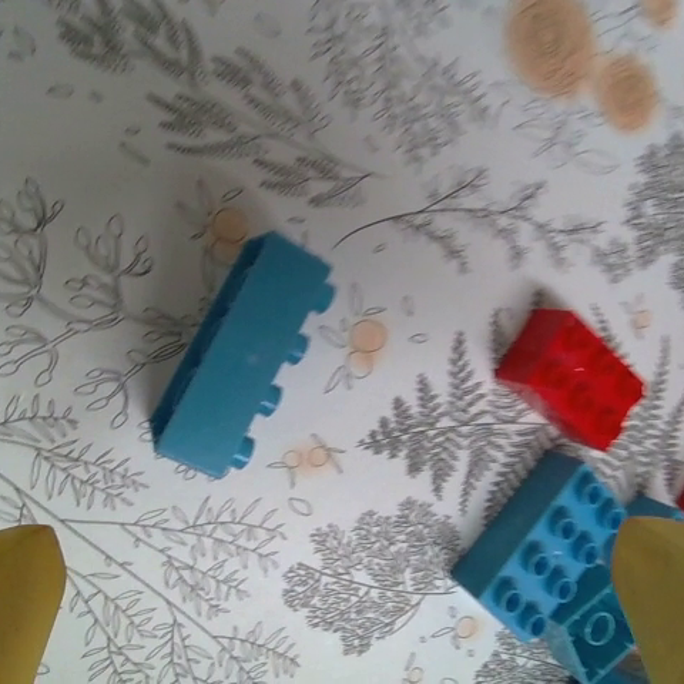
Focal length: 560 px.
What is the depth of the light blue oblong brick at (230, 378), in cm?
14.3
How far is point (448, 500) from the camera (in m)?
0.20
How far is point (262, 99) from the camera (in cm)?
16.9
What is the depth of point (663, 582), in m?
0.08
